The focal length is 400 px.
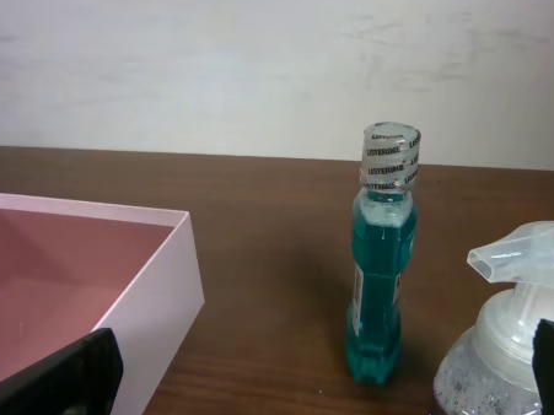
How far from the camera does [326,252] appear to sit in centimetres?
41.6

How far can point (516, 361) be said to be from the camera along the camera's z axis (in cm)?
14.4

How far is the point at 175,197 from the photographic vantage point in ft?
1.750

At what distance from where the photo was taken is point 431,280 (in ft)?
1.209

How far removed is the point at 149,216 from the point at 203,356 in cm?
11.5

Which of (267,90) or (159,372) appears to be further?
(267,90)

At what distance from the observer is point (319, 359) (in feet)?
0.977

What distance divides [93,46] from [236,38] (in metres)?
0.215

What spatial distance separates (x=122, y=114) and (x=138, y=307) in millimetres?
476

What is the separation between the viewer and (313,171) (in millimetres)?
587

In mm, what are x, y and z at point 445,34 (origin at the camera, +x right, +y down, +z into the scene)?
(218, -224, 496)

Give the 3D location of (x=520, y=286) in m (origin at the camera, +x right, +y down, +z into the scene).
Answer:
(0.095, 0.031, 0.148)

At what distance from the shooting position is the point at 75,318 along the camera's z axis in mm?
347

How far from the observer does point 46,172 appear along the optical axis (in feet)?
2.028

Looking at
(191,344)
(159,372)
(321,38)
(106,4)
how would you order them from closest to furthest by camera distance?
(159,372)
(191,344)
(321,38)
(106,4)

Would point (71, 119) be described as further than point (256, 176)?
Yes

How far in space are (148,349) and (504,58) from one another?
0.530 m

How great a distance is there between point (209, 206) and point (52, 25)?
0.365 metres

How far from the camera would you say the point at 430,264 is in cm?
38.9

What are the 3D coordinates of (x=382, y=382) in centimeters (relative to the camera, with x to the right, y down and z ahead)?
(7.3, 12.1, 27.0)

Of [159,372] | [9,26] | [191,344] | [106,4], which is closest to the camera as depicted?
[159,372]

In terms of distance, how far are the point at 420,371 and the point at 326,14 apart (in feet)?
1.445

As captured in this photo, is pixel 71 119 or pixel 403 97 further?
pixel 71 119
